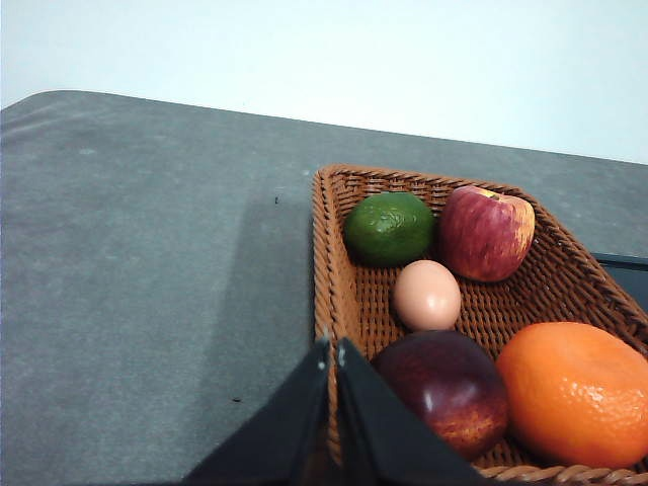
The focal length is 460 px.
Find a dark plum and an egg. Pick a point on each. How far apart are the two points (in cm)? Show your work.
Dark plum: pixel (450, 389), depth ≈ 19.6 cm
Egg: pixel (426, 295), depth ≈ 28.7 cm
Difference across the image ≈ 3.0 cm
Depth difference = 28.7 − 19.6 = 9.1 cm
Straight-line distance = √(difference across the image² + depth difference²) = √(3.0² + 9.1²) = 9.6 cm
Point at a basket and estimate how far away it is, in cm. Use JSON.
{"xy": [334, 252], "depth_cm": 27.9}
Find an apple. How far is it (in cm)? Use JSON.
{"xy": [486, 233], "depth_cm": 33.6}
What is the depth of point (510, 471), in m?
0.171
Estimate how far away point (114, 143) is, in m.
0.535
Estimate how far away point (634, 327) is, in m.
0.271
